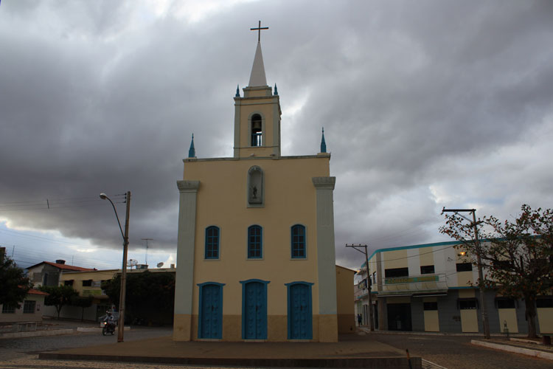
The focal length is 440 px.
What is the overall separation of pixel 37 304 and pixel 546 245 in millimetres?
38762

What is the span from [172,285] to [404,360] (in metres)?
30.4

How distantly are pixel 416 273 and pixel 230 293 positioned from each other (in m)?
22.2

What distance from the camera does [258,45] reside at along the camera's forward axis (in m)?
24.9

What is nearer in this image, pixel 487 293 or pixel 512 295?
pixel 512 295

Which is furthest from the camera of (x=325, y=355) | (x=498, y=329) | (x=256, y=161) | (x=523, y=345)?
(x=498, y=329)

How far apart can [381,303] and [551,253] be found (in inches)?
852

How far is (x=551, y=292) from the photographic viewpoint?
3083 cm

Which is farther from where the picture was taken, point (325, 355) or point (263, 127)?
point (263, 127)

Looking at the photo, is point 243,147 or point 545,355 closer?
point 545,355

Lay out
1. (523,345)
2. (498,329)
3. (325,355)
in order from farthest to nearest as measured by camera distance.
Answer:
(498,329)
(523,345)
(325,355)

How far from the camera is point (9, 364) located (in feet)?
41.2

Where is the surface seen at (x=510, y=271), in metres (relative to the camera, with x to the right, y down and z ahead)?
(11.05, 4.09, 20.86)

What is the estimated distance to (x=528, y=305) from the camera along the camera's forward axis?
20609 mm

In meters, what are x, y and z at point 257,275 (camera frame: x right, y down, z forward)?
(-0.84, 4.08, 19.78)

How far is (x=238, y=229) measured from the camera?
20453 mm

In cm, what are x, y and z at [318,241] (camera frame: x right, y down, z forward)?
(189, 254, 1967)

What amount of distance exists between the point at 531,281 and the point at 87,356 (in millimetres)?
18368

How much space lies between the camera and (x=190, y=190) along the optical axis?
69.0 ft

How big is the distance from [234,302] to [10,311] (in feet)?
85.8

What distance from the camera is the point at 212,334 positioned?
63.8 ft

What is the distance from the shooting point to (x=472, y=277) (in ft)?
112

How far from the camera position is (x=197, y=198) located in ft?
69.2
